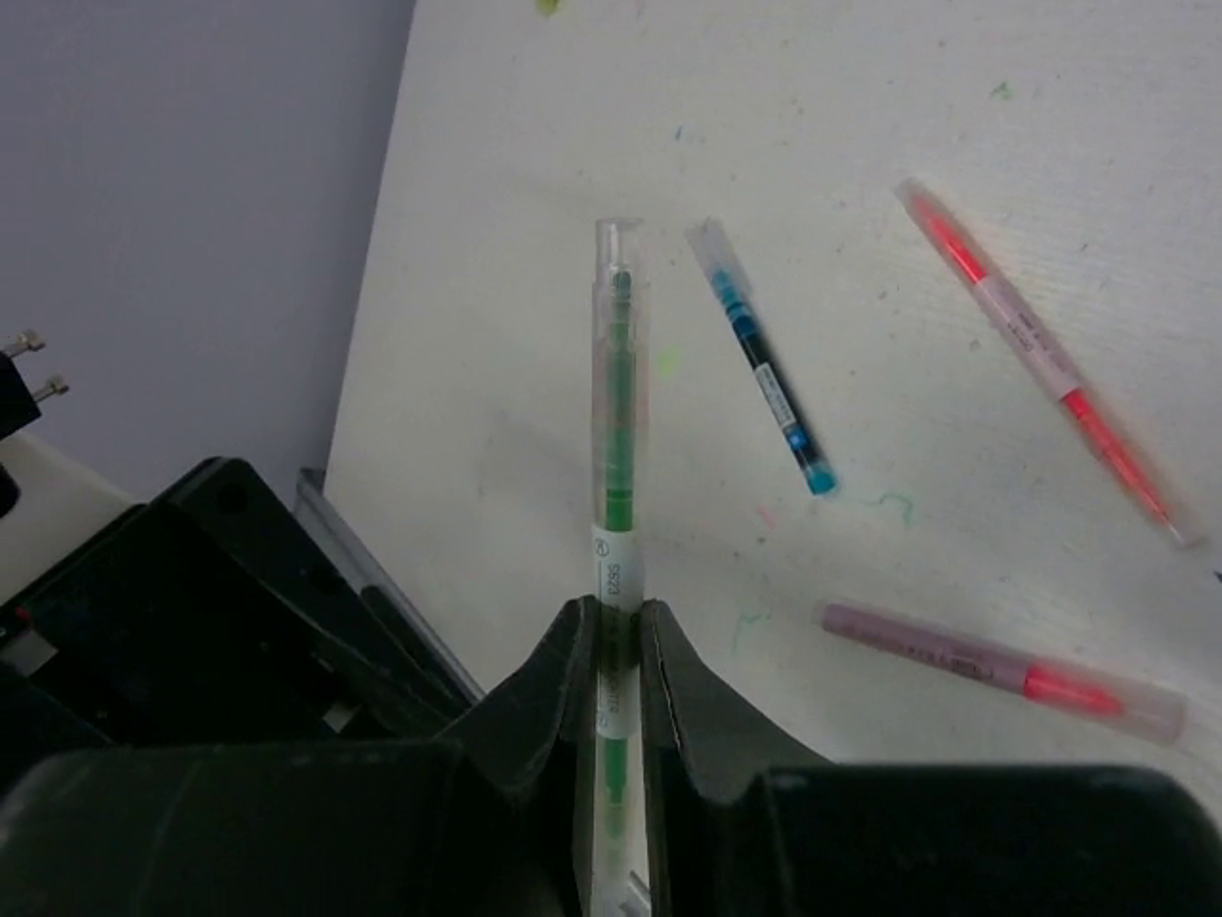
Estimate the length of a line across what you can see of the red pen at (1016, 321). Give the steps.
True size: about 15.4 cm
Endpoints: (909, 181), (1188, 545)
Size in pixels = sqrt((1188 - 909)^2 + (545 - 181)^2) = 459 px
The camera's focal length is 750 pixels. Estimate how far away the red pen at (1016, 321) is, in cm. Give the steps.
Depth = focal length * true size / size in pixels = 750 * 15.4 / 459 = 25.2 cm
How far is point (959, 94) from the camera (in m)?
0.264
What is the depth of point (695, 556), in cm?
35.2
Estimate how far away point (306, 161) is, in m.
0.632
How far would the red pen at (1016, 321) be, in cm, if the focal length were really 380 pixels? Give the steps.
Depth = focal length * true size / size in pixels = 380 * 15.4 / 459 = 12.7 cm
